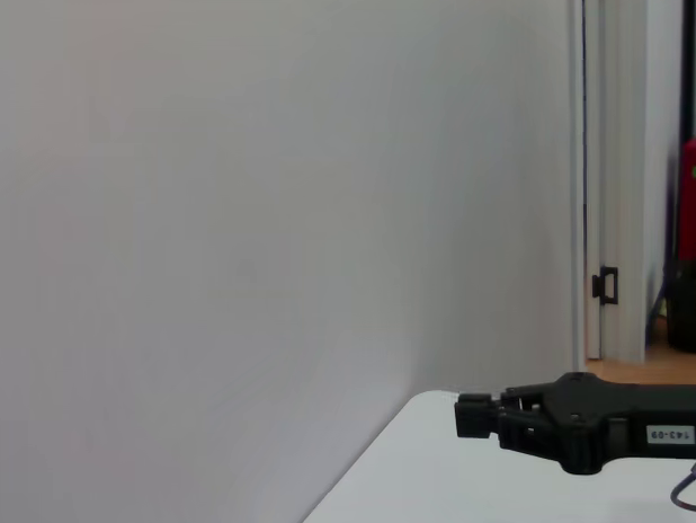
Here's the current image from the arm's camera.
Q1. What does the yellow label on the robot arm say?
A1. The label is white, not yellow; it reads 143-09.

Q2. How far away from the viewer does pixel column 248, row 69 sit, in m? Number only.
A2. 0.468

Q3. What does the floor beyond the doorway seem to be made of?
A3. Wood, or something wood-look

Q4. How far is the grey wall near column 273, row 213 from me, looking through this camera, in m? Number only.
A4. 0.504

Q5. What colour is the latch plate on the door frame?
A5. Black

